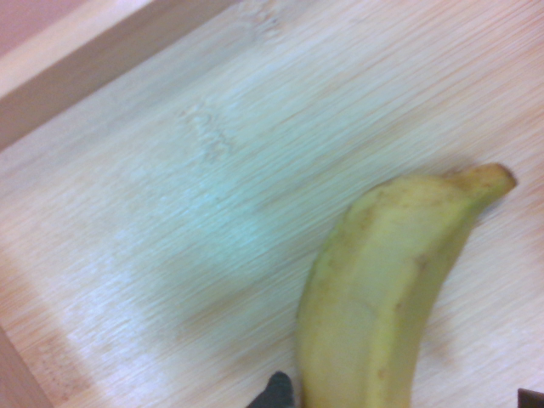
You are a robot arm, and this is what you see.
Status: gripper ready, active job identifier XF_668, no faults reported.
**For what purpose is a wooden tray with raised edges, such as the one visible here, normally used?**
It is normally used for holding or carrying items.

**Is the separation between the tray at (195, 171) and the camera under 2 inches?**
No

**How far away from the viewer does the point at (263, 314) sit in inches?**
5.8 inches

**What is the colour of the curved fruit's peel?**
Yellowish green.

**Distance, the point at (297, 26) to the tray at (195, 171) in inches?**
1.9 inches

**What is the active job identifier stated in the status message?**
The active job identifier is XF_668.

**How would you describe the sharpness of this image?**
Slightly soft and blurry.

